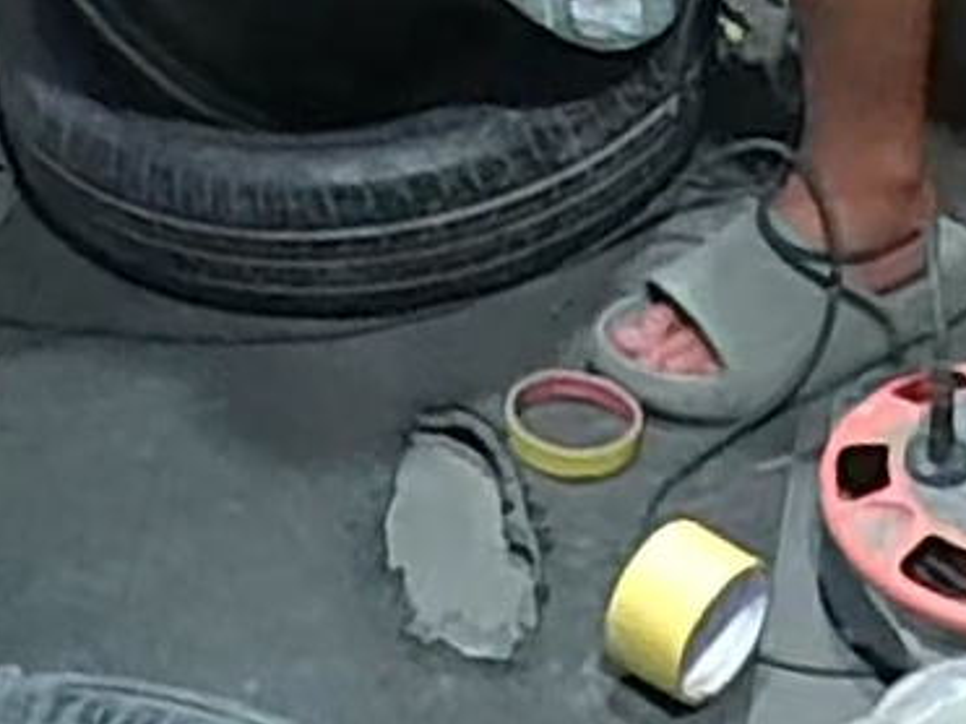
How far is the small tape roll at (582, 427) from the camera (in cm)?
114.6
